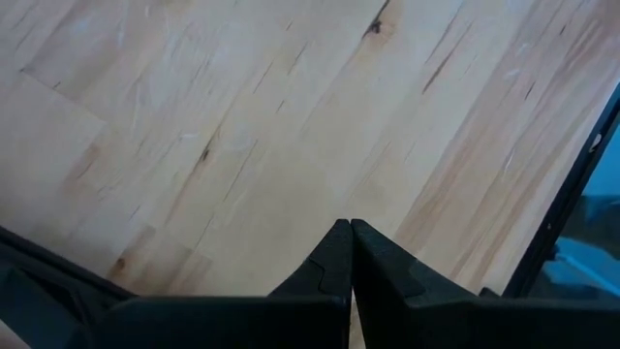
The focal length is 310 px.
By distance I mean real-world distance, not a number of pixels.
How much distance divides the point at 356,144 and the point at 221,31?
100mm

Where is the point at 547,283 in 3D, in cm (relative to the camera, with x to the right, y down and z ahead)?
(17.5, 7.9, 23.1)

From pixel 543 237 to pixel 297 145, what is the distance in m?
0.20

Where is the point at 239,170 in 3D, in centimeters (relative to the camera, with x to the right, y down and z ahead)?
(-4.1, -0.4, 17.9)

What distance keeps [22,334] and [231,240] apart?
96 mm

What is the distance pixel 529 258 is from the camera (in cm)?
23.0

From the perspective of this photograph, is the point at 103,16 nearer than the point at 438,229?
Yes

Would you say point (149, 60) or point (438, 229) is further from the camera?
point (438, 229)

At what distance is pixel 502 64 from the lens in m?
0.22

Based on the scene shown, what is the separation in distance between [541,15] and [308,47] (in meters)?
0.17

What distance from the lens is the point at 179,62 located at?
0.549ft

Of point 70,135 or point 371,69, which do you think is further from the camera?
point 371,69

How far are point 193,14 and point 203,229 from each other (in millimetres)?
117

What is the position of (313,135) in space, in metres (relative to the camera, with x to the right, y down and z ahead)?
(0.000, -0.025, 0.188)

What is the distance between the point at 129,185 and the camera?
165mm

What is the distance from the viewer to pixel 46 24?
15.2 centimetres

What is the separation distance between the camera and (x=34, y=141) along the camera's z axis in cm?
15.3

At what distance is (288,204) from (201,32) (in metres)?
0.11

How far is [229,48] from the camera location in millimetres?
173

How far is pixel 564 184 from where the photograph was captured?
9.23 inches

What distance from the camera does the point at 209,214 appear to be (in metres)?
0.18
